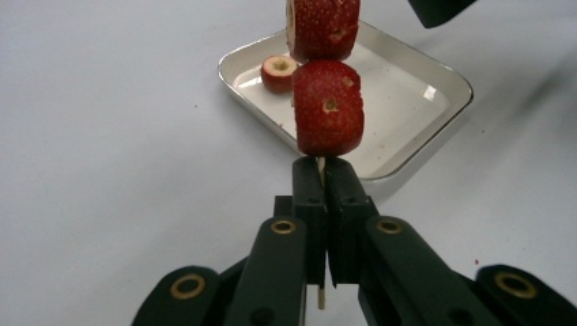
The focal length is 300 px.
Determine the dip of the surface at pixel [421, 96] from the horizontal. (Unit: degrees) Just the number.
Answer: 1
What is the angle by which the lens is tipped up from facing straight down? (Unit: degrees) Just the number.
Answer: 38
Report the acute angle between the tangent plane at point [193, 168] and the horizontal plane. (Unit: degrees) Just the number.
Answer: 0
